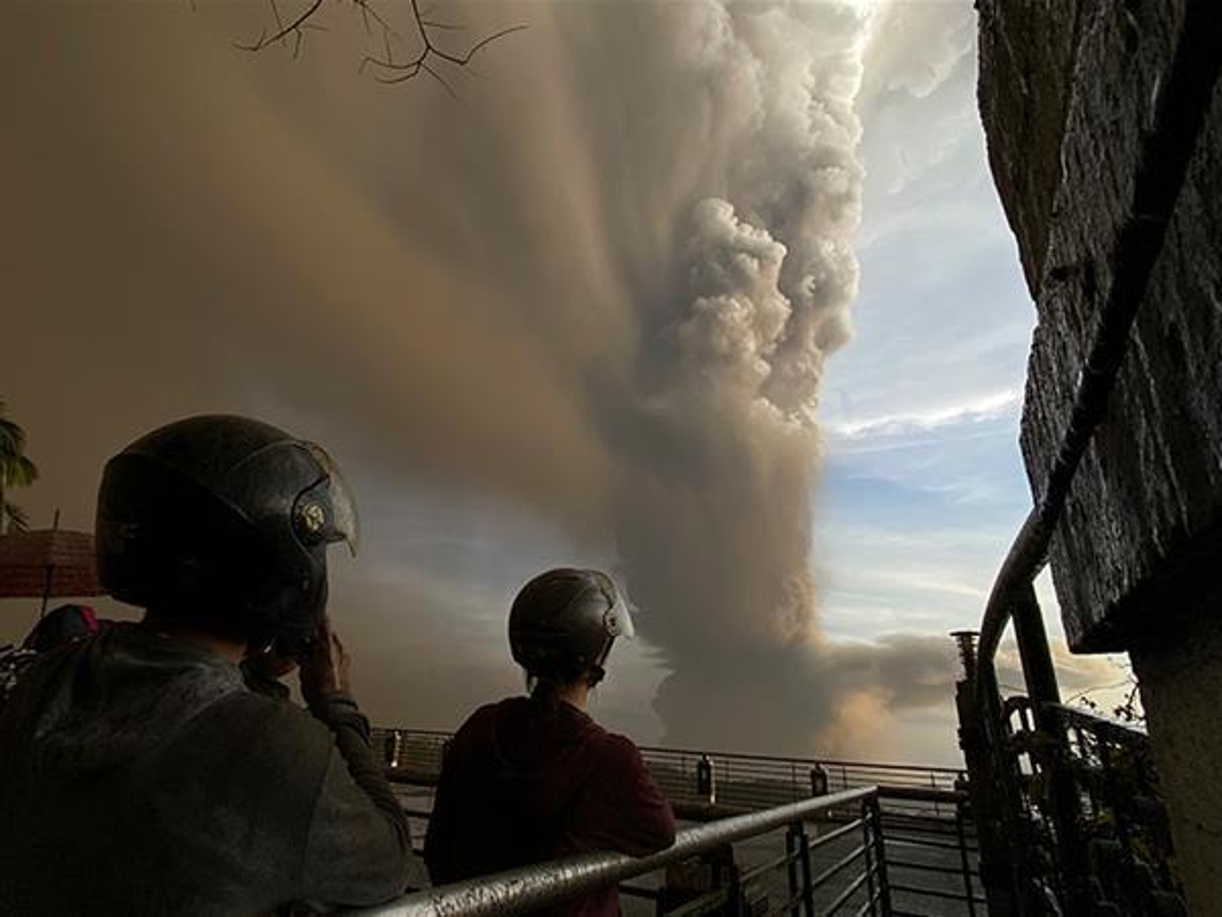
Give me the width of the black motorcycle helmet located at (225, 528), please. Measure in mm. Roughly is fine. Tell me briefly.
Around 235 millimetres across.
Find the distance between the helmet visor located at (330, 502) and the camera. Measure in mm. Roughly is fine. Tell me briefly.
Maybe 1077 millimetres.
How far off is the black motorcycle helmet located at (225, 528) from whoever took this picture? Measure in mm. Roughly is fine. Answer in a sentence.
It's 951 millimetres away.
